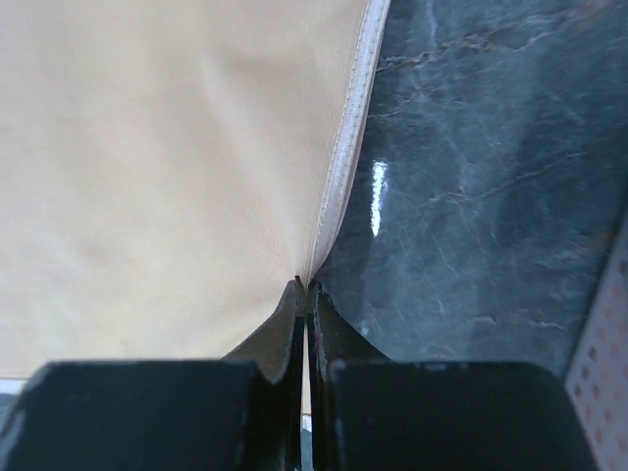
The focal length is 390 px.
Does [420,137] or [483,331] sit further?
[483,331]

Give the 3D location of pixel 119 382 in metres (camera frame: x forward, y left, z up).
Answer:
(0.033, 0.017, -0.013)

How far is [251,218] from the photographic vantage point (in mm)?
182

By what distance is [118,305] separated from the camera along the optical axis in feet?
0.661

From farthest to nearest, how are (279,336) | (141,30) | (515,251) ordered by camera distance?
(515,251)
(141,30)
(279,336)

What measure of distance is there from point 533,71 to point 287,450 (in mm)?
168

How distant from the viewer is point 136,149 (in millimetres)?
175

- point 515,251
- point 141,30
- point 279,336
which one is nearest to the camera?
point 279,336

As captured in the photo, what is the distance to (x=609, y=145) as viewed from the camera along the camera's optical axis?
16.4 centimetres

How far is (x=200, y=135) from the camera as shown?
171mm

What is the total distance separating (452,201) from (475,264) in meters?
0.034

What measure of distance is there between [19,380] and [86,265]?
9.2cm

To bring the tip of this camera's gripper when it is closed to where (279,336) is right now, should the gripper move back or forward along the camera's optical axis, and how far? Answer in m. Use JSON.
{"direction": "back", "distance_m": 0.058}

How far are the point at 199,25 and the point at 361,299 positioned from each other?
0.143 m

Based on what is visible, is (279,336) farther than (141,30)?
No

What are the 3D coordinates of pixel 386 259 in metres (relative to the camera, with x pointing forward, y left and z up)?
(0.186, -0.036, -0.011)

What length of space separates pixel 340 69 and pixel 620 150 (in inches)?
4.96

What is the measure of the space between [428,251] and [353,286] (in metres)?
0.040

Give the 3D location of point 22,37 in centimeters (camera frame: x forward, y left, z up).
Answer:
(16.2, 12.4, 8.5)

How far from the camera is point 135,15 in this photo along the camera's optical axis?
0.157m

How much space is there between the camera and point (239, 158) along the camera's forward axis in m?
0.173

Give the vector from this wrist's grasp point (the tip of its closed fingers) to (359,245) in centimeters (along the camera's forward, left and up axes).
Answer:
(3.5, -2.5, 1.6)

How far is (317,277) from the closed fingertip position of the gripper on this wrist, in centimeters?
4.1

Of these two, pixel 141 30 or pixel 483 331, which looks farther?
pixel 483 331

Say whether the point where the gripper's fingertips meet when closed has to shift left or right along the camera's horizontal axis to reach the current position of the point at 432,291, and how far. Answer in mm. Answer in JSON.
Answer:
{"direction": "right", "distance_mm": 61}

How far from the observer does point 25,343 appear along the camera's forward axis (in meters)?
0.212

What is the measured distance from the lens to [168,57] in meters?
0.161
